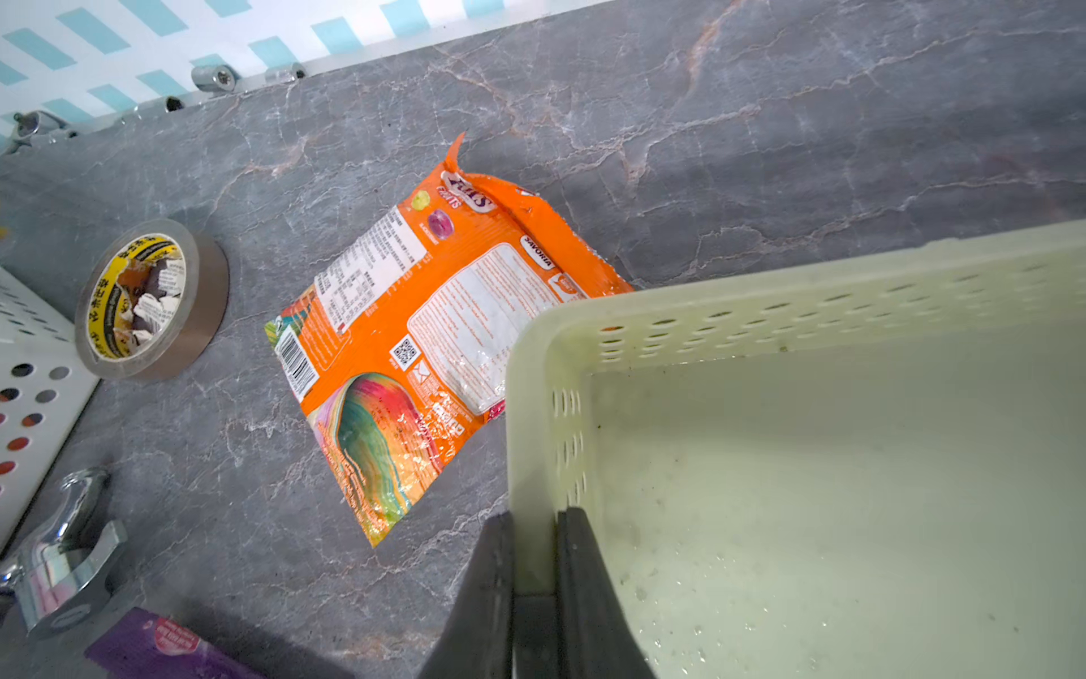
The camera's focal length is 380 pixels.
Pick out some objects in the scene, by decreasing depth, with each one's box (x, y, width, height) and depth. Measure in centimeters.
1. brown tape roll: [75, 219, 154, 162]; 25.4 cm
2. purple package: [84, 608, 180, 71]; 19.2 cm
3. orange snack bag: [265, 135, 367, 410]; 17.8 cm

